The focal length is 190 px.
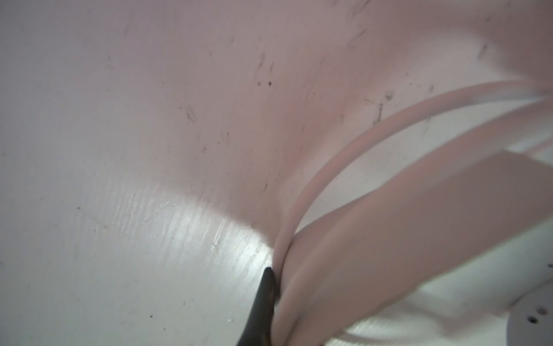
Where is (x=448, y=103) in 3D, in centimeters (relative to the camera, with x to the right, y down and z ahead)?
(7.9, -2.9, 9.0)

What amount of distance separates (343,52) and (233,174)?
7.1 cm

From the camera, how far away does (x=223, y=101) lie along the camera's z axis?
0.086 meters

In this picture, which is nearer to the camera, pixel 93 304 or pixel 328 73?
pixel 328 73

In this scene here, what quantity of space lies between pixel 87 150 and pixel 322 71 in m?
0.111

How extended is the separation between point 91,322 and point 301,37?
0.613 ft

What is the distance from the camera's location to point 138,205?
97mm

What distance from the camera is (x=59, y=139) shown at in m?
0.086

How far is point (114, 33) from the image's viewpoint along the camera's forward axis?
0.252ft

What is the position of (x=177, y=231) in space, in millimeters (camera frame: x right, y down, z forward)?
(-53, 31, 102)

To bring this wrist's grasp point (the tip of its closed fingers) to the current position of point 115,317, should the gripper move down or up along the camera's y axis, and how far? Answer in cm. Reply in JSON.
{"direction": "down", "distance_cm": 3.2}

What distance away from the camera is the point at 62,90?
81 millimetres

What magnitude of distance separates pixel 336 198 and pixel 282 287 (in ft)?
0.157

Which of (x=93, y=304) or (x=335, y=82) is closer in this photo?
(x=335, y=82)

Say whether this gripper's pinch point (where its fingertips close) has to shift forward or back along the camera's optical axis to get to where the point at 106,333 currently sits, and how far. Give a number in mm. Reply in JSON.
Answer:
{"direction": "forward", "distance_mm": 25}

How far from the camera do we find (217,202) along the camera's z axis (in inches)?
3.91

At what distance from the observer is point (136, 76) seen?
0.267ft

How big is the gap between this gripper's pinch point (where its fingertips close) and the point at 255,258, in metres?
0.020

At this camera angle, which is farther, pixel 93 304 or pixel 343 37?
pixel 93 304

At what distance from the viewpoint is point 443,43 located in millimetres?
84

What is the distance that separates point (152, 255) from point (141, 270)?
12 mm

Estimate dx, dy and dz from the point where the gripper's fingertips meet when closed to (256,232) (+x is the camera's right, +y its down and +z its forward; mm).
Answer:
(-11, -19, 11)

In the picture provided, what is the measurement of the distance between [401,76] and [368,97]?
0.016 m

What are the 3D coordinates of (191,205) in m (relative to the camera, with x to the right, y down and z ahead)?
(-0.044, 0.017, 0.099)

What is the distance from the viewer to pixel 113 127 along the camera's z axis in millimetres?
86
